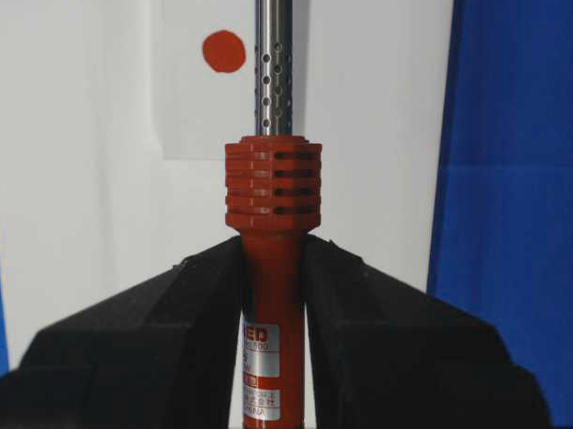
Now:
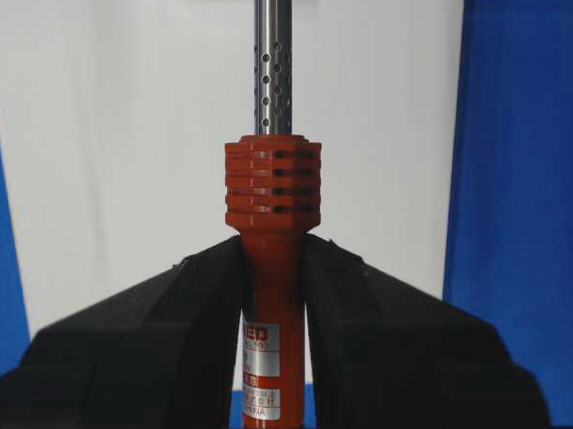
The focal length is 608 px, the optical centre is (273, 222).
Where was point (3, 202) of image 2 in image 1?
[2, 324]
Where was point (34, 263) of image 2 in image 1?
hidden
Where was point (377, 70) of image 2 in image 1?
[358, 212]
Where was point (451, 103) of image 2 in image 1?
[427, 241]
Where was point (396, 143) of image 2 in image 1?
hidden
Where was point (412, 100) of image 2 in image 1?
[390, 238]
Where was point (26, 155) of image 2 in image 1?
[26, 283]
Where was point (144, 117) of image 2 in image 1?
[139, 250]
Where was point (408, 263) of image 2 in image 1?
hidden
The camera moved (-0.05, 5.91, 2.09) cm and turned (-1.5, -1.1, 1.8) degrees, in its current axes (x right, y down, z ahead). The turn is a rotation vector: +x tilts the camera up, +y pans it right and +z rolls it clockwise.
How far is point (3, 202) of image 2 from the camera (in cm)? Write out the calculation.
In image 1: (2, 324)
Lens distortion: small
With the camera's turn undone = (2, 324) rotated by (1.5, 1.1, -1.8) degrees = (20, 315)
Shift in y = 315 − 202 = 113 px
Pixels from centre = 315 − 222 = 93 px
Depth = (focal length × move down − pixels from centre × move ahead) / shift = (608 × 5.91 − 93 × 2.09) / 113 = (3593.28 − 194.37) / 113 = 3398.91 / 113 = 30.1 cm
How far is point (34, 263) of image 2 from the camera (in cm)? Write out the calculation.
In image 1: hidden, so can't triangulate
Depth ≈ 31.0 cm
